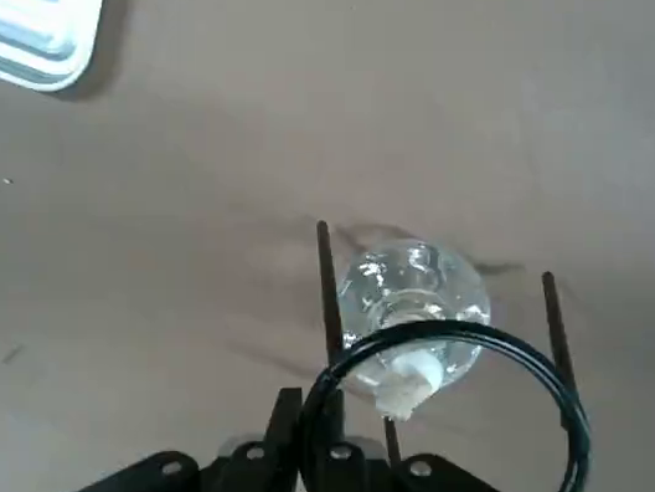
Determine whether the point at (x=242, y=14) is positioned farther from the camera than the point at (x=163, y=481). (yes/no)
Yes
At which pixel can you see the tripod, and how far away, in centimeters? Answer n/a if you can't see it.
(x=485, y=336), 12.4 cm
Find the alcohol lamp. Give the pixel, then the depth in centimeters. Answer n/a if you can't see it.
(x=417, y=287), 22.2 cm
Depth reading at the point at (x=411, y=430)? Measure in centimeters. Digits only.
29.1
